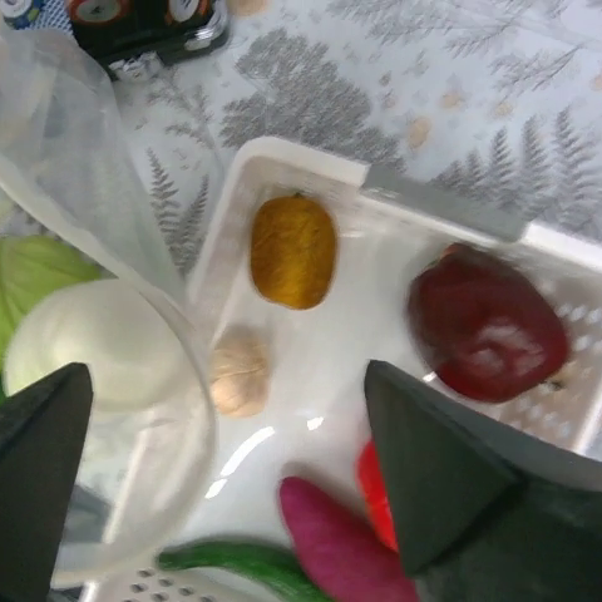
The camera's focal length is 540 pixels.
Is the garlic bulb seen at (241, 351) inside 5.1 inches of the manipulator's finger tips?
Options: Yes | No
No
how much further does the gripper need to advance to be level with the white basket seen at (319, 366)
Options: 15.9 inches | 4.6 inches | 8.5 inches | 2.4 inches
4.6 inches
Is the purple sweet potato rightward of where the gripper currently is?
Options: No | Yes
Yes
I'm aiming for the white basket seen at (319, 366): left or right from here?
Options: left | right
right
If the hand keeps moving straight where it points, how far until the fingertips are level with the purple sweet potato in inches?
0.2 inches
